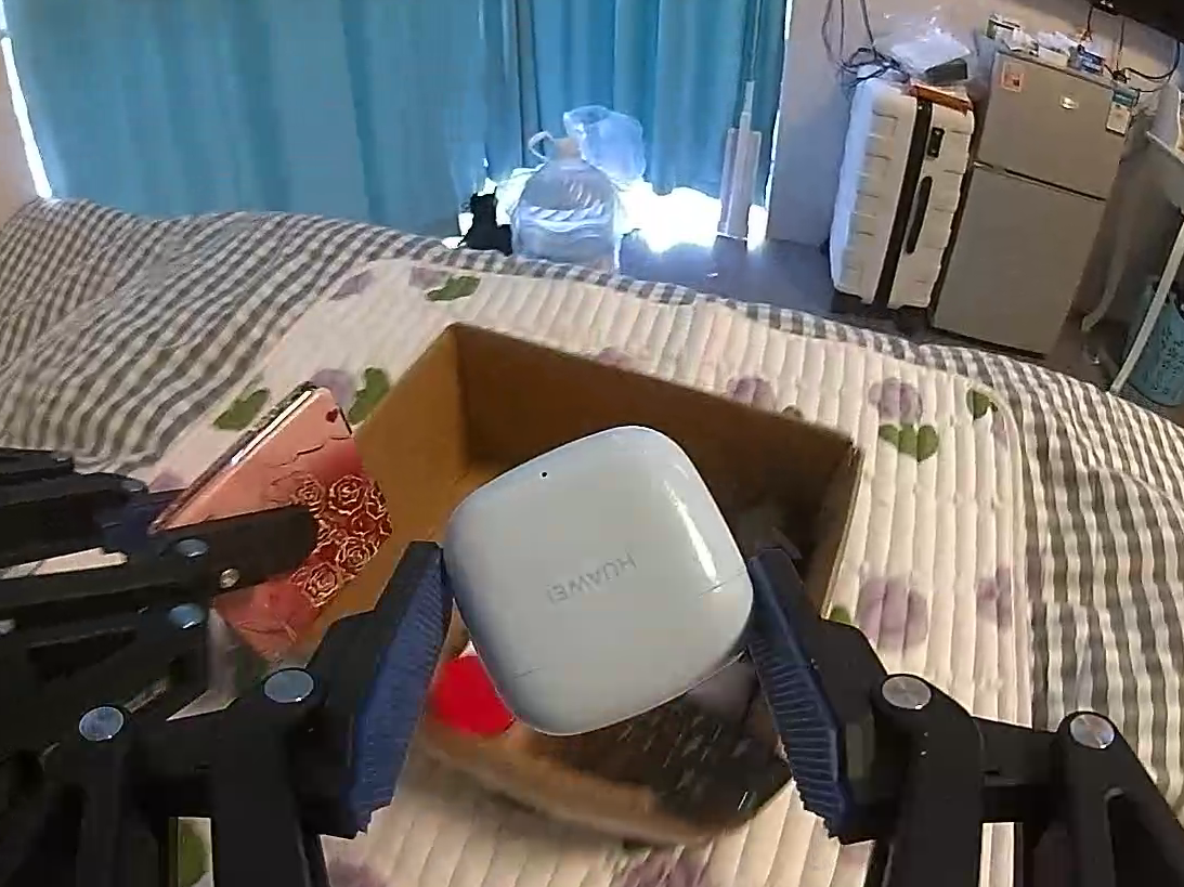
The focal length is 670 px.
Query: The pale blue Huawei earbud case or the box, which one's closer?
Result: the pale blue Huawei earbud case
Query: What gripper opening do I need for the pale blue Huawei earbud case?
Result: 46 mm
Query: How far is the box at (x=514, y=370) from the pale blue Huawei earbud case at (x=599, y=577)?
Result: 257 mm
